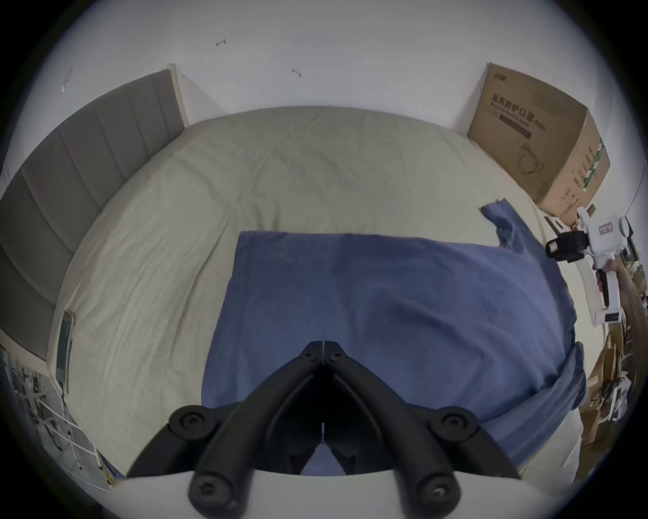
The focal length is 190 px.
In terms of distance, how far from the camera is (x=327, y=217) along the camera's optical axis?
25.4cm

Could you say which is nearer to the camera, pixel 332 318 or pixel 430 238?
pixel 332 318

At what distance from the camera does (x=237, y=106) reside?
2.152 feet

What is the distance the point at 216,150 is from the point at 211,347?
471 mm

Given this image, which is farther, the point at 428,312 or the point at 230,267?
the point at 230,267

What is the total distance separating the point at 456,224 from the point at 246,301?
1.059 feet

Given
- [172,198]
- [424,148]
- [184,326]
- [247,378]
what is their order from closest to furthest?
[247,378]
[184,326]
[172,198]
[424,148]

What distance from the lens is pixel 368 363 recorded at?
15.0 centimetres

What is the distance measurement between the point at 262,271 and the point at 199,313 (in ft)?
0.277

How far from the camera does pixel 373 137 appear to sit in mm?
442

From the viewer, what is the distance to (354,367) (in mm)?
79

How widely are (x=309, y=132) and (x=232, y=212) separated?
34.0 cm

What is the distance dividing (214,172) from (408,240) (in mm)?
381

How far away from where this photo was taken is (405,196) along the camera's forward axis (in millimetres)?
293

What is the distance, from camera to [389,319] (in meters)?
0.172

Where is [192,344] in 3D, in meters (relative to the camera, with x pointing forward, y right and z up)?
(0.153, -0.134, -0.086)

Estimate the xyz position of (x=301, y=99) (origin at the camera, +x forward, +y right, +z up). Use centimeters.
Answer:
(66.7, -10.6, 72.7)

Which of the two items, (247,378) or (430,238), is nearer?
(247,378)

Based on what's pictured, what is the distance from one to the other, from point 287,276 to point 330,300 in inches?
2.02

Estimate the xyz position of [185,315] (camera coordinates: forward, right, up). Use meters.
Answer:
(0.170, -0.152, -0.060)

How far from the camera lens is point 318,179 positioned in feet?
1.006

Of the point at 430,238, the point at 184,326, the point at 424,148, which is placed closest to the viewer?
the point at 184,326

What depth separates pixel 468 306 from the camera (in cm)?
17.8
